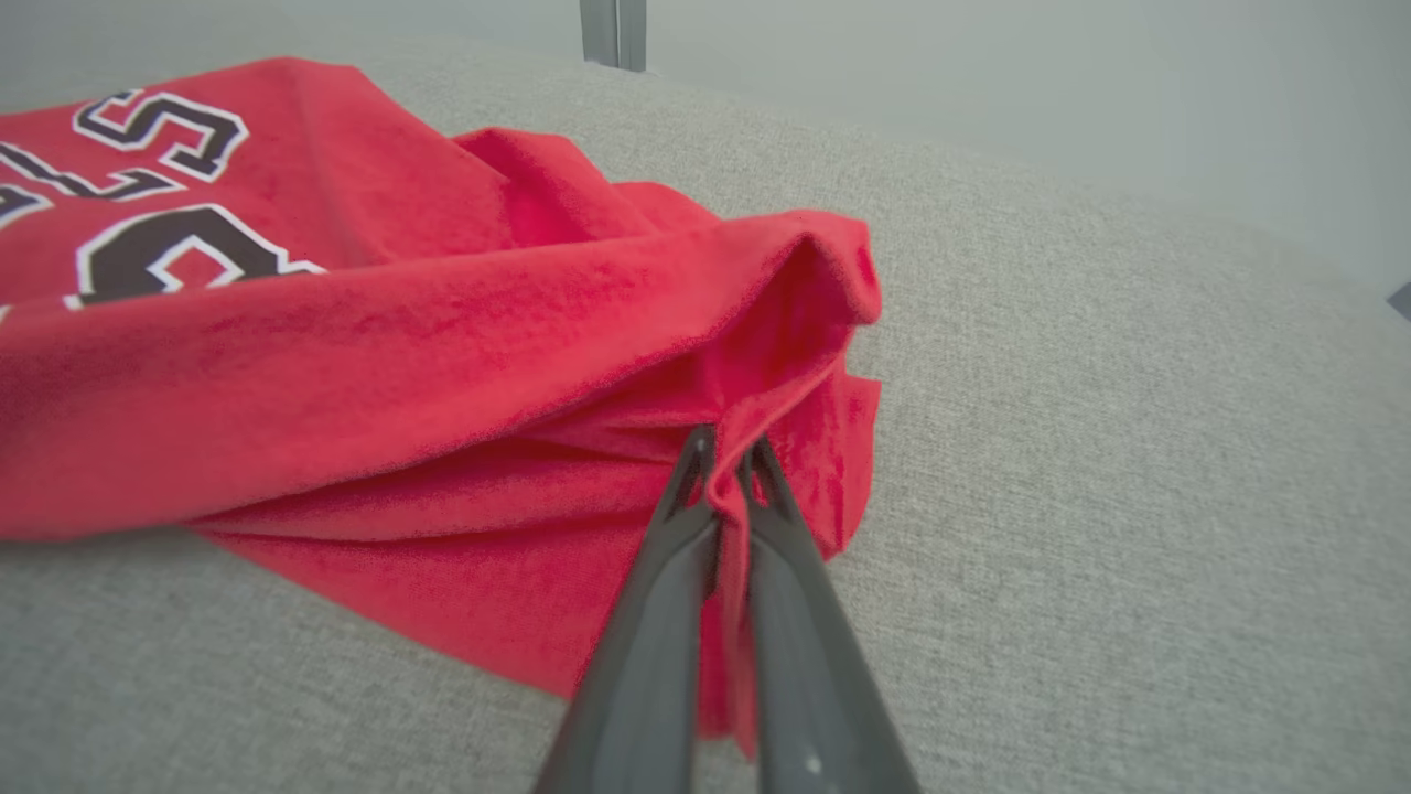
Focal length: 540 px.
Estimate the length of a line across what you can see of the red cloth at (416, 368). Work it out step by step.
Actual size ≈ 13.5 cm
Opposite edges: (347, 607), (486, 129)
Size in pixels = √((486 - 347)² + (607 - 129)²) = 498 px
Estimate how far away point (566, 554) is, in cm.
12.0
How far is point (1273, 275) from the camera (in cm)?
25.4
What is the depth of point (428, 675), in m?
0.110
